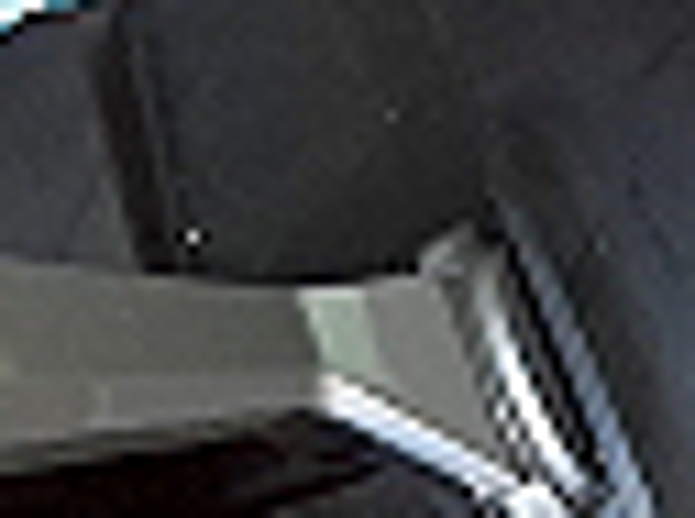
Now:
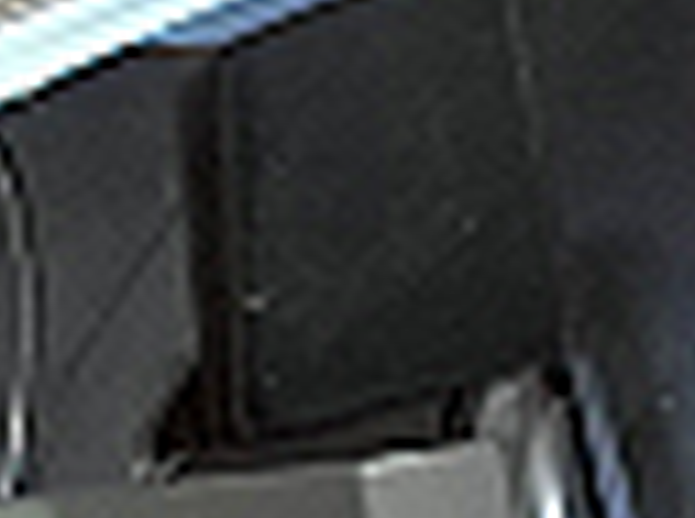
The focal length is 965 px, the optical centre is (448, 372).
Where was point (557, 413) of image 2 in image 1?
[498, 265]
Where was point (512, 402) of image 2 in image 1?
[450, 256]
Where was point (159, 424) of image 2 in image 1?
hidden
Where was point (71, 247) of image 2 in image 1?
[5, 216]
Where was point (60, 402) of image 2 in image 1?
hidden
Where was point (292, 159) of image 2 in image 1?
[208, 93]
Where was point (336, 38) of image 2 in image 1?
out of view
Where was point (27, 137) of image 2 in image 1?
out of view
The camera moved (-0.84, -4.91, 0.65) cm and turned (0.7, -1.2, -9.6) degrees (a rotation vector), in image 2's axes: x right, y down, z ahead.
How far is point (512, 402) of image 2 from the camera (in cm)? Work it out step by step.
Match in image 1: (450, 256)
Lens distortion: small
Corrected for the turn = (450, 256) rotated by (-0.7, 1.2, 9.6) degrees = (488, 271)
Shift in y = 271 - 402 = -131 px
Pixels from centre = 271 - 372 = -101 px
Depth = (focal length × move down - pixels from centre × move ahead) / shift = (965 × (-4.91) - (-101) × 0.65) / (-131) = (-4738.15 - (-65.65)) / (-131) = -4672.5 / (-131) = 35.7 cm
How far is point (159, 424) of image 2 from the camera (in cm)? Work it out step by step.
Match in image 1: hidden, so can't triangulate
Depth ≈ 47.2 cm
